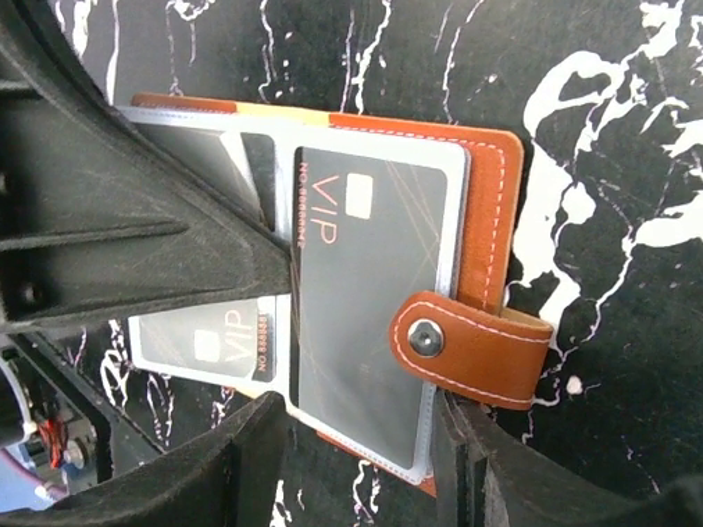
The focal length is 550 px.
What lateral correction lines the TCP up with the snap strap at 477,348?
29 millimetres right.
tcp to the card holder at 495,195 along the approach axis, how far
25 millimetres.
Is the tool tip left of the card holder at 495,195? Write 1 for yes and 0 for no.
1
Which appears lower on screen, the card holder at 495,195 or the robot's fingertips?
The robot's fingertips.
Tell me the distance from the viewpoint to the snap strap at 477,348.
128 millimetres.
